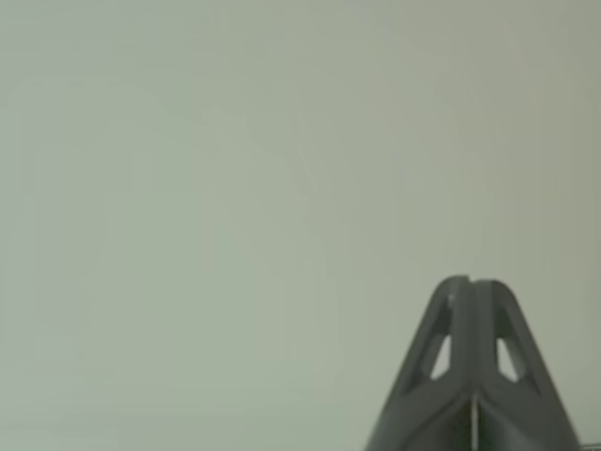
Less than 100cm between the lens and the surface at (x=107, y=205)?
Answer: Yes.
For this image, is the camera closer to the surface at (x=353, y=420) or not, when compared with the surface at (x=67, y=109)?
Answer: No.
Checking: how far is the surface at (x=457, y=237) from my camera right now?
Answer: 73.4cm.
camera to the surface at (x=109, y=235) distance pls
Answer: 75.9cm.
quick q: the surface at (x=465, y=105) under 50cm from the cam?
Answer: No.
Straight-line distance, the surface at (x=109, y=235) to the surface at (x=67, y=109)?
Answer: 14.4cm.
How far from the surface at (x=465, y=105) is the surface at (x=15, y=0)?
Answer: 42.6cm.
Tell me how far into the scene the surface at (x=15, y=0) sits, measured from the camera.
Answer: 64.2cm.
